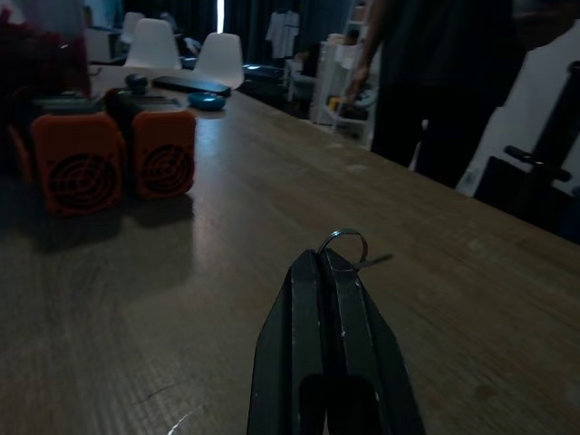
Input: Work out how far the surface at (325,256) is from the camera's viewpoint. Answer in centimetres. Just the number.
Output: 9.9
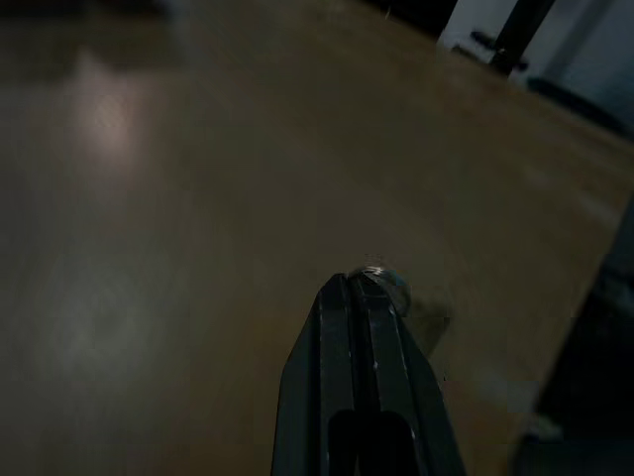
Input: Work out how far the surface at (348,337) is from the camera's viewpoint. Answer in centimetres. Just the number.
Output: 7.7
